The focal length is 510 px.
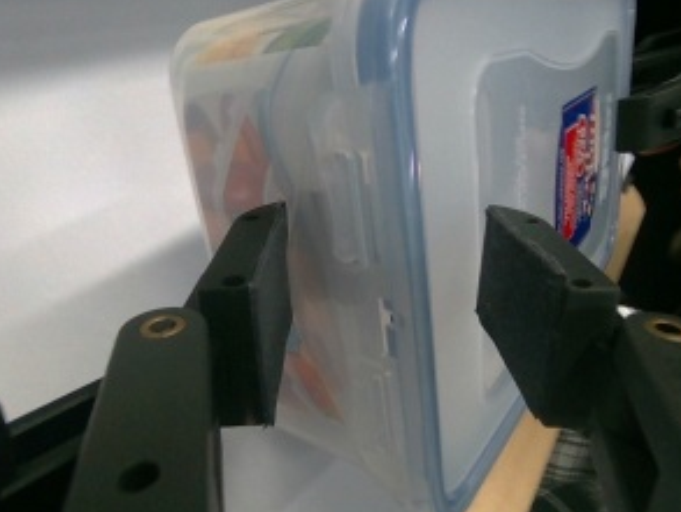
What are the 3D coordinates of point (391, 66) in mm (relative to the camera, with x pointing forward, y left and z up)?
(91, -9, 34)

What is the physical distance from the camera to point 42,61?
7.14 inches

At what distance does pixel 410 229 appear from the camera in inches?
3.92

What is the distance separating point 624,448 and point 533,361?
0.02 meters

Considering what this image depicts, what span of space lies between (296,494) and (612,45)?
21.3cm

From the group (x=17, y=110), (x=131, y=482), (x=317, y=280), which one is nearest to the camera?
(x=131, y=482)

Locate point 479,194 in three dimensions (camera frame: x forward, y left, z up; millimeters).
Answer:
(137, -38, 17)

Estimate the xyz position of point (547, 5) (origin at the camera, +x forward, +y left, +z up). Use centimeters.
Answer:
(15.7, -6.5, 7.9)

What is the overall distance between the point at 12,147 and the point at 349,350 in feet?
0.41

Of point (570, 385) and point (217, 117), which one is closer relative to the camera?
point (570, 385)

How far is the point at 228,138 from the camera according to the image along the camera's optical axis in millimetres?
140

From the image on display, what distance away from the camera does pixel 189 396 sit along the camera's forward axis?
0.205ft

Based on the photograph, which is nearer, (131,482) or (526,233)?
(131,482)

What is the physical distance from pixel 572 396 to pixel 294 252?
7.3 cm

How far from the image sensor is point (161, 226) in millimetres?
174

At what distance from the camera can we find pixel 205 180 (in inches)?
6.19

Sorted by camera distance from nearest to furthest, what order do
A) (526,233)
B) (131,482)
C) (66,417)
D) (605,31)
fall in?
1. (131,482)
2. (66,417)
3. (526,233)
4. (605,31)

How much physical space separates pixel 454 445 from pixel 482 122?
0.09m

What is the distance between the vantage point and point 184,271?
171 mm

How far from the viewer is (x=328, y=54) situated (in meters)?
0.10

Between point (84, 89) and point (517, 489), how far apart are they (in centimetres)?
24.2

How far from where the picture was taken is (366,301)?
0.371ft
